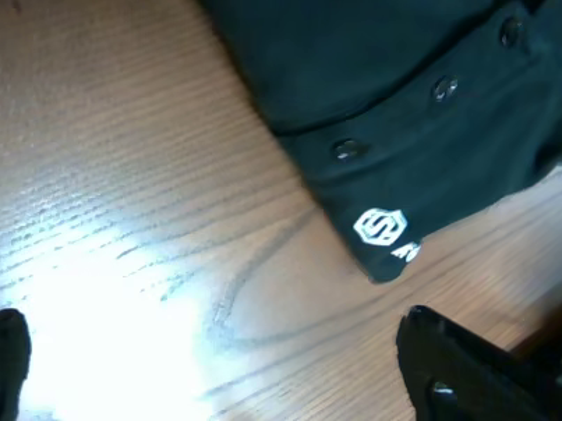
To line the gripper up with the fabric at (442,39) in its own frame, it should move 0.12 meters right and 0.03 meters up.
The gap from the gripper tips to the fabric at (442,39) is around 0.21 meters.
